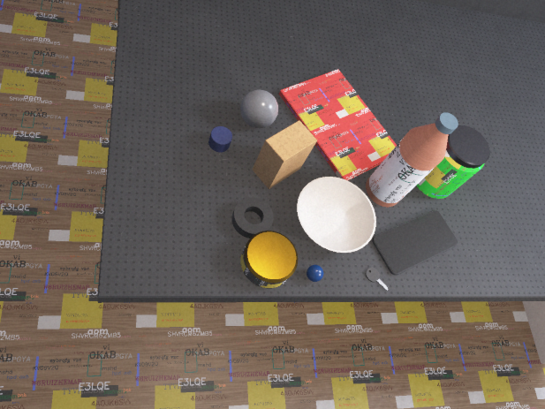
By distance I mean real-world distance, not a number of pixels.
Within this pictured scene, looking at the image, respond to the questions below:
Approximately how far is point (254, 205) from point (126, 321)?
78.0cm

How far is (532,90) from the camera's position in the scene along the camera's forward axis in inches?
46.43

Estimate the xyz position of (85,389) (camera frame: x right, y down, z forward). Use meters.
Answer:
(-0.484, 0.477, 1.328)

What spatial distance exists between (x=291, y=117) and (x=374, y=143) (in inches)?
6.51

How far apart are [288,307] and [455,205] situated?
0.746 metres

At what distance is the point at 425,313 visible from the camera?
1.691 m

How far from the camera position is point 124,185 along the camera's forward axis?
80.6cm

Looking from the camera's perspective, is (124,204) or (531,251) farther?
(531,251)

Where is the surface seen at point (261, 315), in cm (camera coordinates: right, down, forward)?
(-3.2, 33.4, 154.1)

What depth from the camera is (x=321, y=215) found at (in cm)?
87.2

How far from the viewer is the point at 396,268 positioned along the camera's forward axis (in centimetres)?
85.9

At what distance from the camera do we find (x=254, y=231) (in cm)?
80.9

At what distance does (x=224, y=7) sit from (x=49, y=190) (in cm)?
84.2

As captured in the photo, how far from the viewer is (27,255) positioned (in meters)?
1.440

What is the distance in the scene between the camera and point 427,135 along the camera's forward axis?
0.773 metres

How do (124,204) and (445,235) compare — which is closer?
(124,204)

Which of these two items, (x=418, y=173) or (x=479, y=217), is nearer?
(x=418, y=173)
